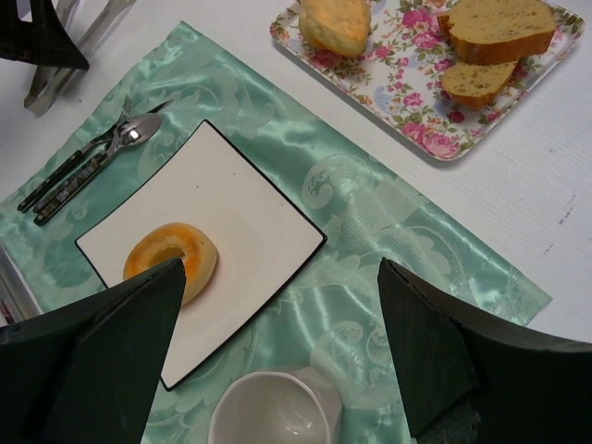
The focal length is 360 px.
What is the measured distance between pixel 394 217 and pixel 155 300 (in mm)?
285

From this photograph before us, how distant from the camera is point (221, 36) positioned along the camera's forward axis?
494 mm

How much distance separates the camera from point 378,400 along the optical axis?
31.9 centimetres

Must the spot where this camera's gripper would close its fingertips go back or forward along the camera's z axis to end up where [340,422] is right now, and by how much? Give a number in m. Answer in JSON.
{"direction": "forward", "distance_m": 0.143}

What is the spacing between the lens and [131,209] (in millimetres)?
428

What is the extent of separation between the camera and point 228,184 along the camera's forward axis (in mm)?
410

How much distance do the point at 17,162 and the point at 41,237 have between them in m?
0.139

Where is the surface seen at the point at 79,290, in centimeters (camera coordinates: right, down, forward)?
(-25.7, 7.5, 42.5)

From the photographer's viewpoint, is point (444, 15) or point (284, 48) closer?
point (444, 15)

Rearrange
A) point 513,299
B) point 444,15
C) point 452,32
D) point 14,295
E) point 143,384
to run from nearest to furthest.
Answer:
point 143,384 < point 513,299 < point 452,32 < point 444,15 < point 14,295

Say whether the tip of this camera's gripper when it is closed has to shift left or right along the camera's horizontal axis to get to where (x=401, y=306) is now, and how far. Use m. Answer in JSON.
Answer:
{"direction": "right", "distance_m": 0.041}

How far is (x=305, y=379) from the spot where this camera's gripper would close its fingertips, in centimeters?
14.0

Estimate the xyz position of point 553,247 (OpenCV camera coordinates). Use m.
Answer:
(0.235, 0.018, 0.327)

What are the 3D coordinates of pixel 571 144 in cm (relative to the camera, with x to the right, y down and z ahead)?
(26.8, -8.1, 34.9)

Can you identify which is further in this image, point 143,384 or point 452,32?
point 452,32

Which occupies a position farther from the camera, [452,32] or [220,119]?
[220,119]

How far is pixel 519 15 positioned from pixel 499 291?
26.9 cm

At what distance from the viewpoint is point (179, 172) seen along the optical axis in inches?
16.90

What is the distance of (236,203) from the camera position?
40.1cm

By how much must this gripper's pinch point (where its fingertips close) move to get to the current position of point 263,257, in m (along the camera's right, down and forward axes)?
(-0.028, 0.014, 0.224)

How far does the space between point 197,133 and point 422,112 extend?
0.848 ft

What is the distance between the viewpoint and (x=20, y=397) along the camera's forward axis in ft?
0.198

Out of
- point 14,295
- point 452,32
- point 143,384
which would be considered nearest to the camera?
point 143,384

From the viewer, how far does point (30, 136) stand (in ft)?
1.724

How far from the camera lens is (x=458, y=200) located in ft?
1.177

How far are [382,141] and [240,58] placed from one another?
0.739 feet

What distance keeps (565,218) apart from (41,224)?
598 millimetres
